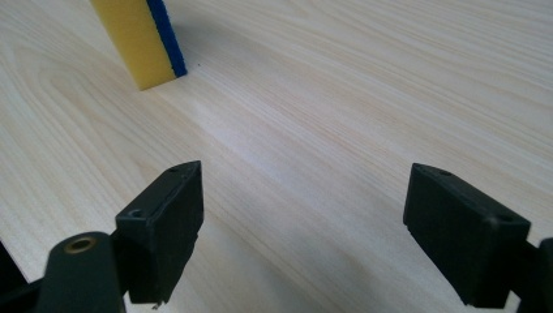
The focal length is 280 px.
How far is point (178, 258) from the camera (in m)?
0.076
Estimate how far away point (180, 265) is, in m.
0.078
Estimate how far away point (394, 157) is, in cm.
15.4
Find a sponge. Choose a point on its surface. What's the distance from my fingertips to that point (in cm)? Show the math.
Where the fingertips would meet: at (298, 172), depth ≈ 11.2 cm
Sponge: at (134, 18), depth ≈ 15.0 cm
Forward = object depth - fingertip depth = 15.0 - 11.2 = 3.8 cm
Right of the fingertips ≈ -8.4 cm
Down from the fingertips ≈ -8.0 cm
Straight-line distance = √(forward² + right² + down²) = √(3.8² + (-8.4)² + (-8.0)²) = 12.2 cm
